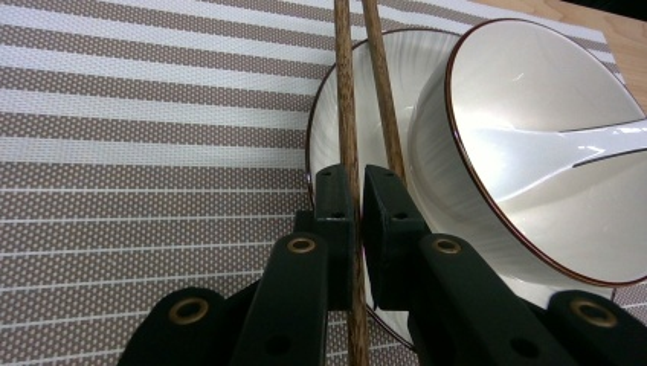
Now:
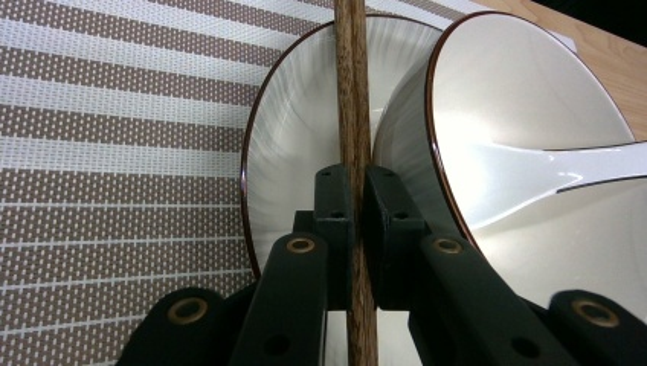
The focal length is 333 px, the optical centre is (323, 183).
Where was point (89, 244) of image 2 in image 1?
[193, 219]
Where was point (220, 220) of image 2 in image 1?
[287, 202]
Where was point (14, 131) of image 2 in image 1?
[140, 139]
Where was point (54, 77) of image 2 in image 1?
[162, 98]
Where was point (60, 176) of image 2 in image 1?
[171, 169]
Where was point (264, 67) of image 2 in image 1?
[314, 80]
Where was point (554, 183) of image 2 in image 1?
[570, 159]
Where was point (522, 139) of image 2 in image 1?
[539, 123]
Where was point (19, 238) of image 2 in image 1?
[148, 214]
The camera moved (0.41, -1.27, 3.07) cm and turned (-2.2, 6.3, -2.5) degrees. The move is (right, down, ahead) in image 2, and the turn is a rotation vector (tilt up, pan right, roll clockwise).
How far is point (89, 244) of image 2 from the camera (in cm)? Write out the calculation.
Match in image 1: (193, 219)
Lens distortion: small
Without the rotation = (193, 219) rotated by (2.2, -6.3, 2.5) degrees = (148, 201)
Shift in x = 148 - 89 = 59 px
Pixels from centre = 148 - 323 = -175 px
Depth = (focal length × move right - pixels from centre × move ahead) / shift = (333 × 0.41 - (-175) × 3.07) / 59 = (136.53 - (-537.25)) / 59 = 673.78 / 59 = 11.4 cm
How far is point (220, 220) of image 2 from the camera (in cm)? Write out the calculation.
Match in image 1: (287, 202)
Lens distortion: small
Without the rotation = (287, 202) rotated by (2.2, -6.3, 2.5) degrees = (249, 187)
Shift in y = 187 - 220 = -33 px
Pixels from centre = 187 - 183 = 4 px
Depth = (focal length × move down - pixels from centre × move ahead) / shift = (333 × (-1.27) - 4 × 3.07) / (-33) = (-422.91 - 12.28) / (-33) = -435.19 / (-33) = 13.2 cm
